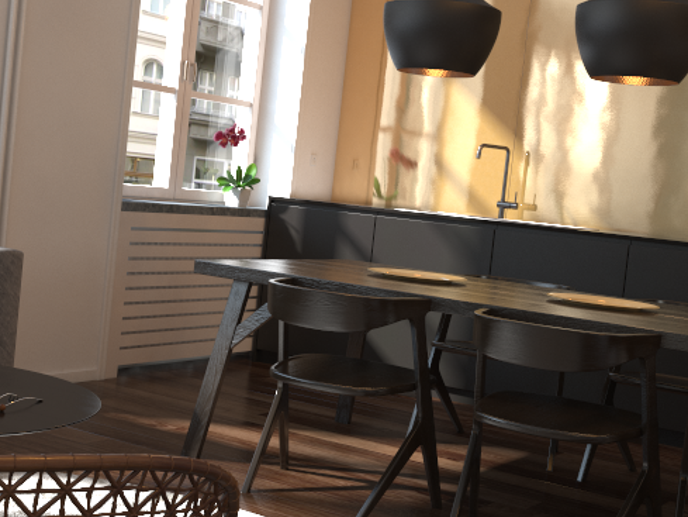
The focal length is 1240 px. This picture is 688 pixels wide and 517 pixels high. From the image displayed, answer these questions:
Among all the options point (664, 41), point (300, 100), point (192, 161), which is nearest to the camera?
point (664, 41)

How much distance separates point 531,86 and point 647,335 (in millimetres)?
3349

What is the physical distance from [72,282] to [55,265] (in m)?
0.14

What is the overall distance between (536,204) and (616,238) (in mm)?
943

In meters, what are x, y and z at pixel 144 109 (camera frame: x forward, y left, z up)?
(50.44, 8.18, 6.12)

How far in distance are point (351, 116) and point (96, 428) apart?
312 centimetres

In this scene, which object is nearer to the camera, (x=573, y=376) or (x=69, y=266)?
(x=69, y=266)

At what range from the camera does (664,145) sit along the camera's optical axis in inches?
248

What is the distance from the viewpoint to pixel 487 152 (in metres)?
6.74

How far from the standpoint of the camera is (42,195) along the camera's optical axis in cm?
510

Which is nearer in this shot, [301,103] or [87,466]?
[87,466]

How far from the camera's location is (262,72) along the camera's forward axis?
6862 mm

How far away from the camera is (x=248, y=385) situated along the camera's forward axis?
19.3 ft

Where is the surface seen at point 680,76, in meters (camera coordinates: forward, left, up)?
(4.04, -1.05, 0.57)

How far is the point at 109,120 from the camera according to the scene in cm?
541

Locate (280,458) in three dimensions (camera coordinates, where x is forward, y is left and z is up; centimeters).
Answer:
(424, 22, -68)

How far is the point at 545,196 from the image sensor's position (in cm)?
658

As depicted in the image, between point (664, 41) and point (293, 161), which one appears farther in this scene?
point (293, 161)

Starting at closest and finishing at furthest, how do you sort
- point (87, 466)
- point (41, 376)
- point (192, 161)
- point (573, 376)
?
point (87, 466) < point (41, 376) < point (573, 376) < point (192, 161)

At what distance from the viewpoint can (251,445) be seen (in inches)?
180

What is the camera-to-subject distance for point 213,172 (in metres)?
52.9

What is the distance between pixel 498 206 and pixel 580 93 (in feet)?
2.29

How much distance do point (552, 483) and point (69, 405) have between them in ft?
8.00
